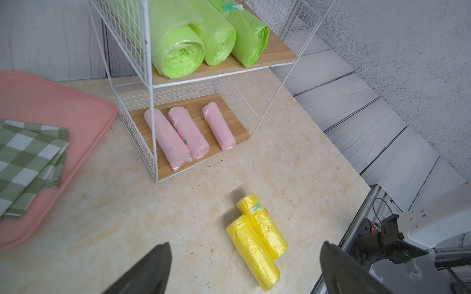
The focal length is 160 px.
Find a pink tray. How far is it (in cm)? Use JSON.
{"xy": [90, 117], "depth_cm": 36.7}
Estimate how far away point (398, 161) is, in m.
0.63
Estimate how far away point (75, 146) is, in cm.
33.0
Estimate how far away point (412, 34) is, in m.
0.49
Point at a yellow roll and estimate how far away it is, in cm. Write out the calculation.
Position in the image: (251, 248)
Edge pixels: (243, 259), (264, 246)
Size in pixels = √((264 - 243)² + (259 - 246)²) = 25 px
Actual size ≈ 4.7 cm
Distance = focal length · actual size / size in pixels = 160 · 4.7 / 25 = 30.1 cm
